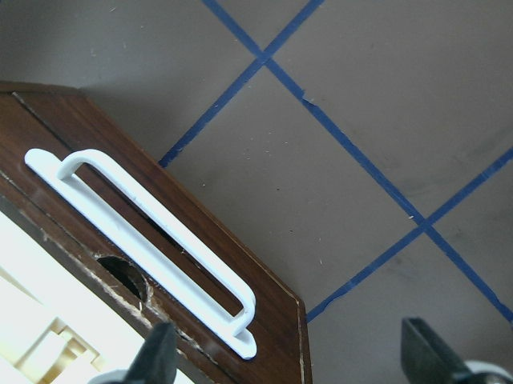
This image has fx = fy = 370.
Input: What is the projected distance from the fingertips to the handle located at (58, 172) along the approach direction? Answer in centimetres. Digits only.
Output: 9.0
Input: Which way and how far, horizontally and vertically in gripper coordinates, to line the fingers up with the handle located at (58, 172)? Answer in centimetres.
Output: left by 14.4; up by 6.3
